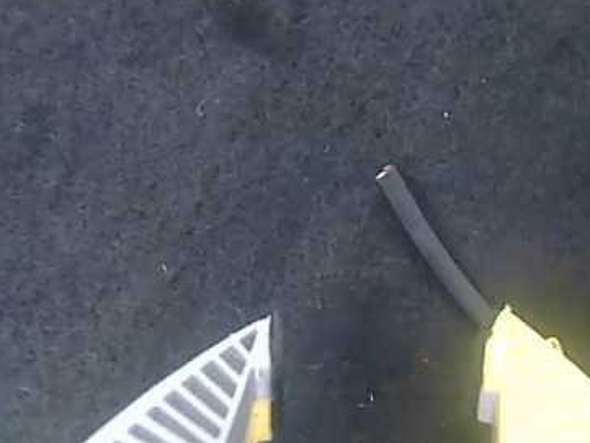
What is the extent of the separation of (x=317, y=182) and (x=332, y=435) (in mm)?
51

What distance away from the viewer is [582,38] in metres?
0.155

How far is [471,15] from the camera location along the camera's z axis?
15.4cm

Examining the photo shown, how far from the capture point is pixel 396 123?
0.501 ft

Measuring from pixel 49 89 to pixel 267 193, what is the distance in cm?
4.6

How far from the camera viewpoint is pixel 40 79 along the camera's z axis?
150 mm

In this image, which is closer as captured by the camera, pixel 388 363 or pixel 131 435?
pixel 131 435

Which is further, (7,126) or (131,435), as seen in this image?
(7,126)

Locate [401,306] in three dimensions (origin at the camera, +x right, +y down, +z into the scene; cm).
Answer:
(2.2, 1.7, 15.1)

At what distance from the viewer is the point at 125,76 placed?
5.93 inches

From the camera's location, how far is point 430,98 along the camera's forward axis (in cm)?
15.3

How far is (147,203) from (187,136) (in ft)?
0.050

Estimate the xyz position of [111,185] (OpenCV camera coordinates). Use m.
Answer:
(-0.036, -0.007, 0.150)

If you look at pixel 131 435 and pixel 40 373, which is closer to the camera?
pixel 131 435

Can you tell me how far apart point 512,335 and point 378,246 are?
0.122ft

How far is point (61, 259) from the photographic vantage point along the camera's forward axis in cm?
14.9

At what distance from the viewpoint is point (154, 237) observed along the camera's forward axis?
0.491ft

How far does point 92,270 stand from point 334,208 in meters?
0.049

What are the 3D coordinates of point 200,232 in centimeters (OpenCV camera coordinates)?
(-1.9, 0.2, 15.0)

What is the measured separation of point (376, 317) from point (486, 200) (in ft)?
0.110

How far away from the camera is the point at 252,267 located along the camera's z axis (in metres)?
0.150
